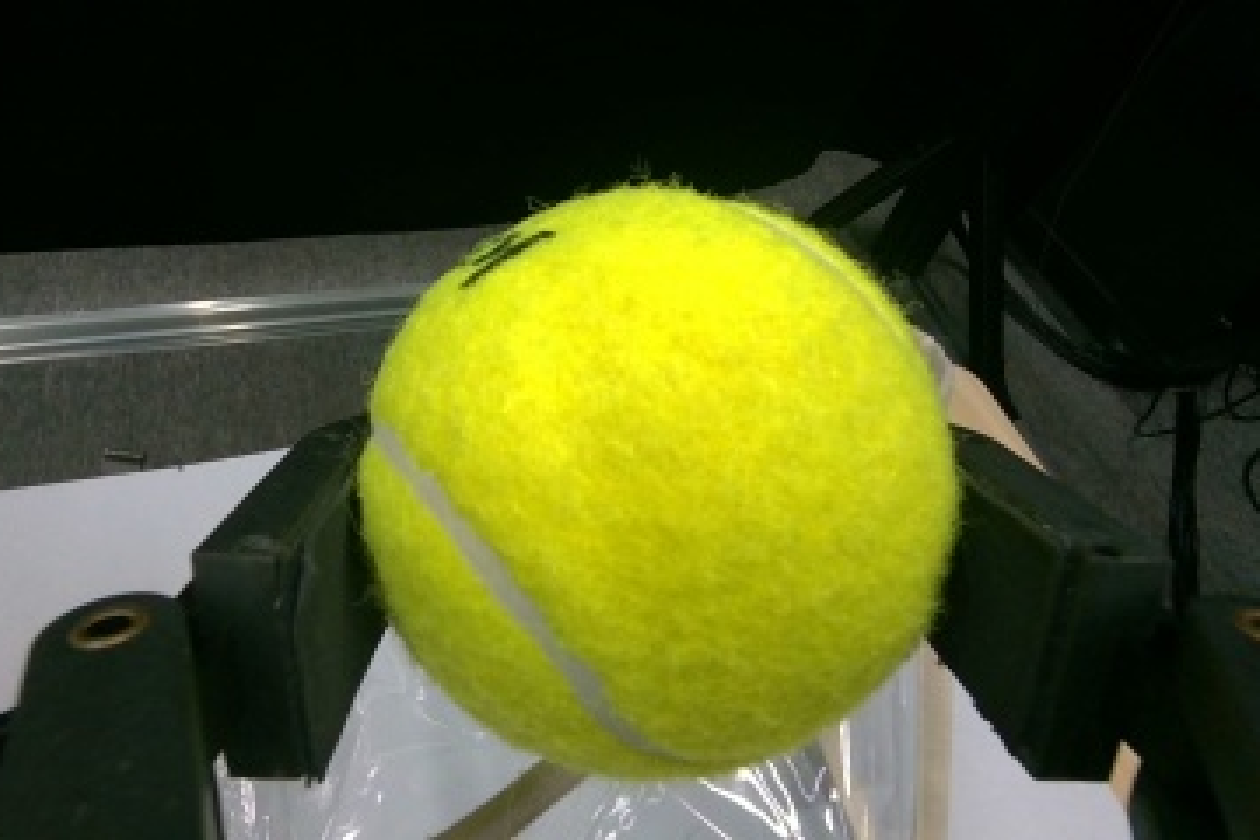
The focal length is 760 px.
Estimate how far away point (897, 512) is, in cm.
7.0
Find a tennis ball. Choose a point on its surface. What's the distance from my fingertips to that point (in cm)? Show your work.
Where the fingertips would meet: pixel (636, 463), depth ≈ 11.2 cm
Tennis ball: pixel (656, 481), depth ≈ 6.5 cm
Forward = object depth − fingertip depth = 6.5 − 11.2 = -4.7 cm
Right of the fingertips ≈ -0.2 cm
Down from the fingertips ≈ -0.1 cm
Distance = √(forward² + right² + down²) = √((-4.7)² + (-0.2)² + (-0.1)²) = 4.7 cm
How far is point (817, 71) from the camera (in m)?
1.290
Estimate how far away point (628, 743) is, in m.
0.072
